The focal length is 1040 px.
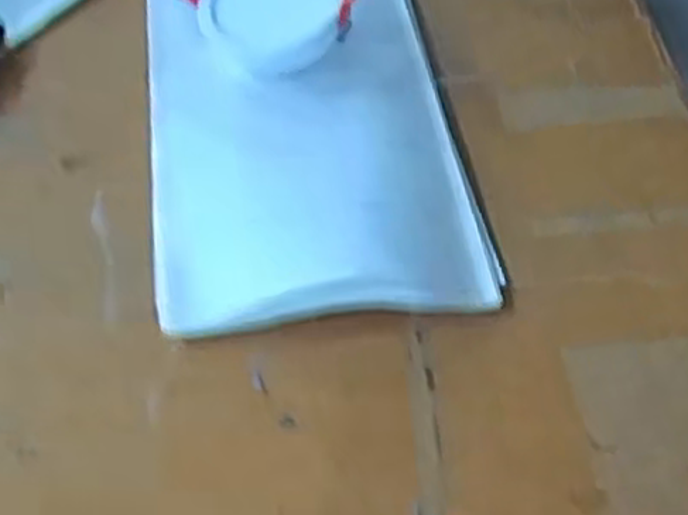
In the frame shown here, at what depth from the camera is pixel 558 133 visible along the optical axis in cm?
48.6

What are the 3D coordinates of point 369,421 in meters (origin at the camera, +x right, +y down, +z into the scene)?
(0.009, 0.059, 0.376)

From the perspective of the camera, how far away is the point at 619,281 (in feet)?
1.387

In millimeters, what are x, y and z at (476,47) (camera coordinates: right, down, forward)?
(68, -107, 528)

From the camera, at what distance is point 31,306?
0.403m

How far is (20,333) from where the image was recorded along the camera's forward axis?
15.49 inches

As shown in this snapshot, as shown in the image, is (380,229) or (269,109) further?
(269,109)

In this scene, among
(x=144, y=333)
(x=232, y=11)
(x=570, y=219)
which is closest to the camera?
(x=144, y=333)

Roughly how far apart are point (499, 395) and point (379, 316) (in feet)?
0.183

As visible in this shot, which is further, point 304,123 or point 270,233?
point 304,123

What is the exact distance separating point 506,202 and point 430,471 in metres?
0.135

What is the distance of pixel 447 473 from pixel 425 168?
141mm

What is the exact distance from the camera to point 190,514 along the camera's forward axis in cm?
34.3

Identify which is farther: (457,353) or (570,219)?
(570,219)

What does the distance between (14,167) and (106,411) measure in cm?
14.3

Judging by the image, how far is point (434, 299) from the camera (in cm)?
40.3

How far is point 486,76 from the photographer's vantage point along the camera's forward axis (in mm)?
515

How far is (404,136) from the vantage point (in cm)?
45.6

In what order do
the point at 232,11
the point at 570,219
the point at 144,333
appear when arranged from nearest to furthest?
the point at 144,333, the point at 570,219, the point at 232,11

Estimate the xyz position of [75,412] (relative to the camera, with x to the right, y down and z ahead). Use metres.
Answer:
(-0.093, 0.054, 0.368)

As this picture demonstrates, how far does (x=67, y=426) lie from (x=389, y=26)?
0.255m

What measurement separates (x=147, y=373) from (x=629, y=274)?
0.197 m

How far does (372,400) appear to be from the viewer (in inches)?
15.05
